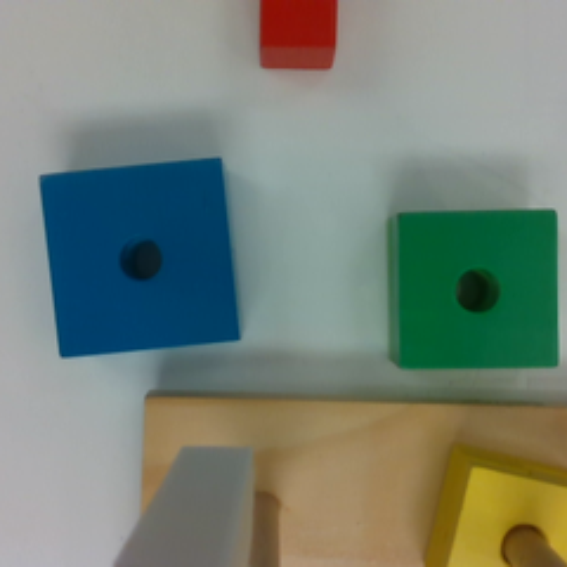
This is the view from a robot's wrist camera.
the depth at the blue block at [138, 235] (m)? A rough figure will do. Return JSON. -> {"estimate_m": 0.27}
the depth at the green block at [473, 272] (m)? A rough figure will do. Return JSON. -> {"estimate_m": 0.29}
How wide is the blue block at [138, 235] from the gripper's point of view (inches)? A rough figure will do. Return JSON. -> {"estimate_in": 3}
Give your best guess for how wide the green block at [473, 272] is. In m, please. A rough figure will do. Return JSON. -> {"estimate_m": 0.06}
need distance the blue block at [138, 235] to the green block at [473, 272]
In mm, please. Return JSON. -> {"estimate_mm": 133}
